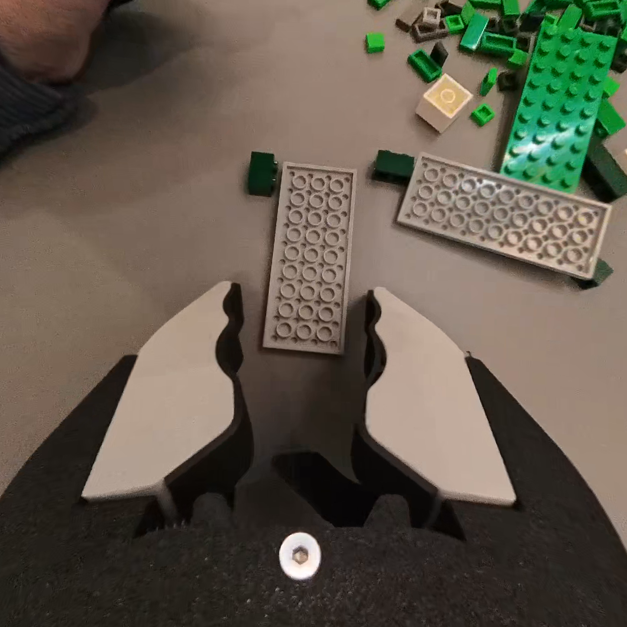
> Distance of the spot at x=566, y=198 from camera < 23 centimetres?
yes
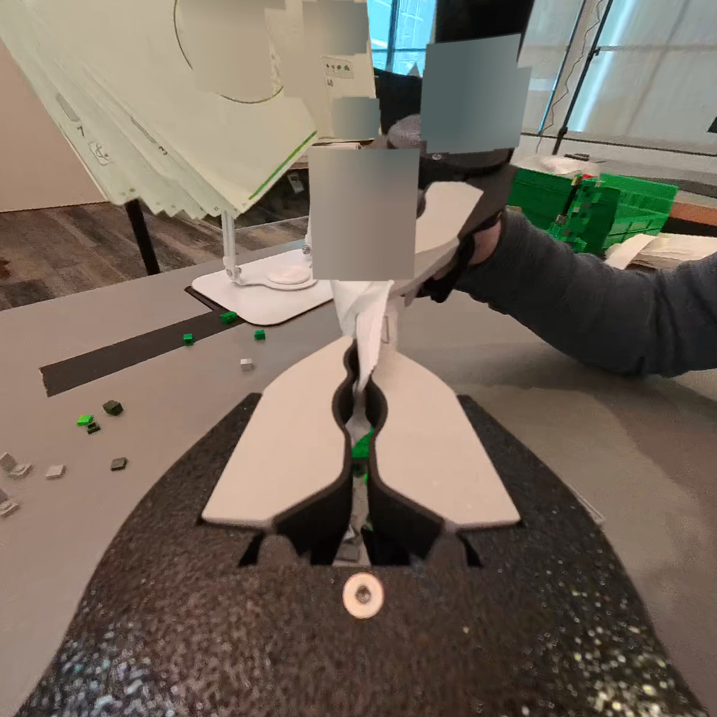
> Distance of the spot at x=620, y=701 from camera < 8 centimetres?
yes
